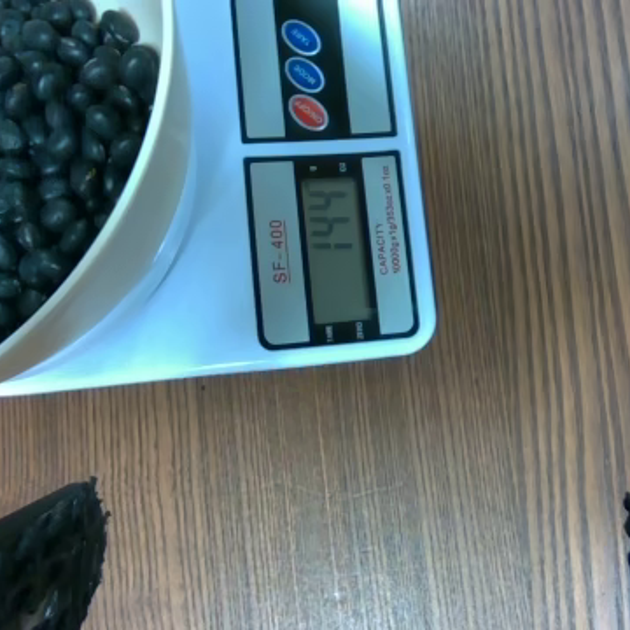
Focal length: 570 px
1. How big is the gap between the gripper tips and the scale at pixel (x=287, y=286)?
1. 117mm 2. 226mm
1
